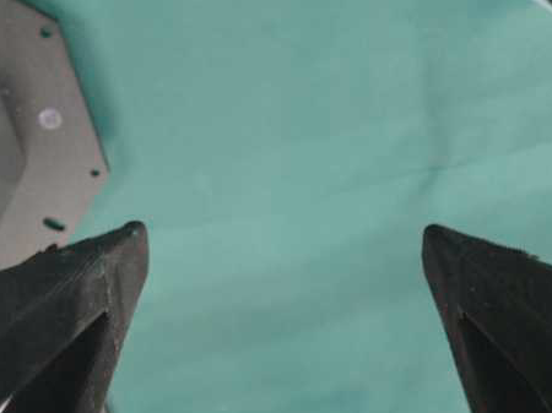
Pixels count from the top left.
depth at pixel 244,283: 0.49 meters
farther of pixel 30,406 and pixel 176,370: pixel 176,370
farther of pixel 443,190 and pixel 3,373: pixel 443,190
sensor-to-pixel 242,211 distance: 0.46 meters
